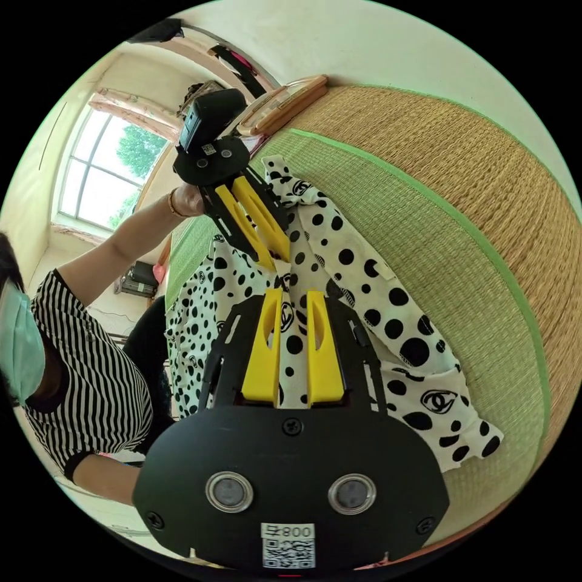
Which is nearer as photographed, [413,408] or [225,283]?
[413,408]

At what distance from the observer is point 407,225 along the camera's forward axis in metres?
0.196

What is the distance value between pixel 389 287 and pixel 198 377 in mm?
501

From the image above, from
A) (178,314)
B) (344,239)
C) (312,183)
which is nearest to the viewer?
(344,239)

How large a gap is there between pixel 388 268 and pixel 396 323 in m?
0.071

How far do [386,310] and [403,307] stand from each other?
0.022m

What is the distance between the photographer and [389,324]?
18.7 cm

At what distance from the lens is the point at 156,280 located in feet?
11.543

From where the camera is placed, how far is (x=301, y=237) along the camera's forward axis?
303mm

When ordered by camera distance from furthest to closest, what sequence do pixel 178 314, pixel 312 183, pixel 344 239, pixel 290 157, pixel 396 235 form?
pixel 178 314, pixel 290 157, pixel 312 183, pixel 344 239, pixel 396 235

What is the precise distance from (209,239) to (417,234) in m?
0.622

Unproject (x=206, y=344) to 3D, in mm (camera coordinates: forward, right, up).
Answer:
(427, -238, -138)

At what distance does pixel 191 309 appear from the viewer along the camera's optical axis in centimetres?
52.2

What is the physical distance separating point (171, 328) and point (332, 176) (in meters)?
0.741

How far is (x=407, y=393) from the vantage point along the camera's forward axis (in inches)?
6.10

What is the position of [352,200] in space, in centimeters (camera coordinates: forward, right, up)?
(25.5, 10.4, 16.1)

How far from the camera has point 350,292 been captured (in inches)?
8.99

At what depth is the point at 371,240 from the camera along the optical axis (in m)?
0.225

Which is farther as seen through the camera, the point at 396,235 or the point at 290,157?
the point at 290,157

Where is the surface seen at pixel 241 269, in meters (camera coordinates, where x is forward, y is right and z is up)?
(0.374, -0.115, 0.056)

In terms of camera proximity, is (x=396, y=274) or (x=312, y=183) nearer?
(x=396, y=274)

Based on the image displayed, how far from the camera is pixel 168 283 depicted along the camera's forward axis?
73.1 cm

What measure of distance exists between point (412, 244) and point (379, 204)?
0.087m
